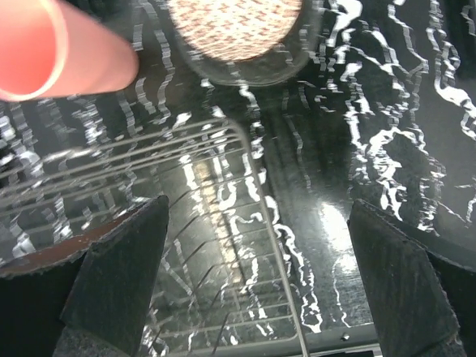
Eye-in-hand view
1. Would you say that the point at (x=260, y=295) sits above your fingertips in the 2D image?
no
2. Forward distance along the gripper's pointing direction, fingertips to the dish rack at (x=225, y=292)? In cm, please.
5.1 centimetres
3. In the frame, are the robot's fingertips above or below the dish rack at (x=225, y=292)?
above
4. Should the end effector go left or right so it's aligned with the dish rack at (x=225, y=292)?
left
